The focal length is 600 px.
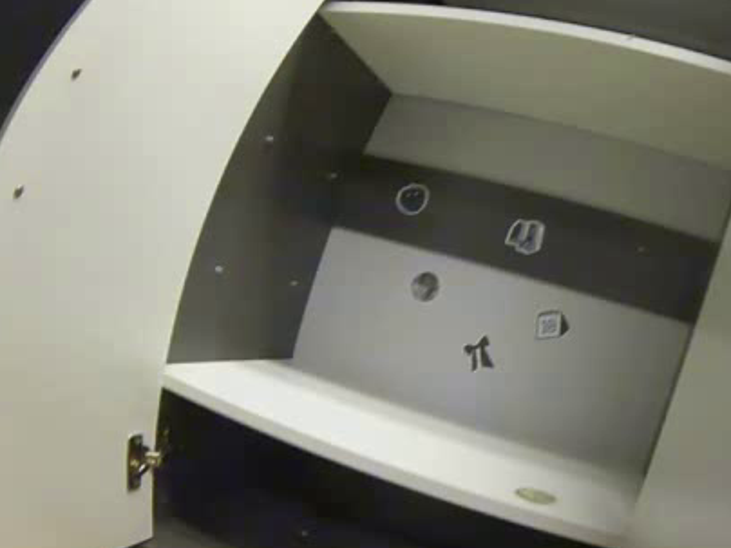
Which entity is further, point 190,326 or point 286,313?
point 286,313

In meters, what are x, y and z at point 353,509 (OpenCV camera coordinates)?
(-0.038, 0.349, 0.740)

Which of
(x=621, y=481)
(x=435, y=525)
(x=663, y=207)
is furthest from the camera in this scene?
(x=435, y=525)

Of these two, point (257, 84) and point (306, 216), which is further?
point (306, 216)

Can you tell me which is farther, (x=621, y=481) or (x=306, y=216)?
(x=306, y=216)

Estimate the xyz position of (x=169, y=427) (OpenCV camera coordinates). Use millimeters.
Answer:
(-218, 158, 565)

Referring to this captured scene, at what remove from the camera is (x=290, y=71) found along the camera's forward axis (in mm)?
590

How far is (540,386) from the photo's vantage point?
63.1cm

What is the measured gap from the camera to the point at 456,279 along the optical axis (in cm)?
69.5

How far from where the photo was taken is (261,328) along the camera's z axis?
70.2 centimetres

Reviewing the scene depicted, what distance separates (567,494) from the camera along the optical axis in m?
0.447

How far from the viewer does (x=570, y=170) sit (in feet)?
2.163

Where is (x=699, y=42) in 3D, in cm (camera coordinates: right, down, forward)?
(37.5, -36.0, 60.4)

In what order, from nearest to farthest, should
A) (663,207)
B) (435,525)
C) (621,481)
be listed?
1. (621,481)
2. (663,207)
3. (435,525)

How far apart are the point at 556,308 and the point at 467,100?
0.327 meters

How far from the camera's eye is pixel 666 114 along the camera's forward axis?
20.60 inches

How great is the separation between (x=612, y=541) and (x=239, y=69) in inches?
22.40

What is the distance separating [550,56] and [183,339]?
1.534 ft

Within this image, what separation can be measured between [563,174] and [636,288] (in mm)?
182

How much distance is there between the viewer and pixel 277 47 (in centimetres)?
54.9

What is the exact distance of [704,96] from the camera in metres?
0.452

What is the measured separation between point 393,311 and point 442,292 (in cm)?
6.9

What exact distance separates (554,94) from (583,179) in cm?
12.7
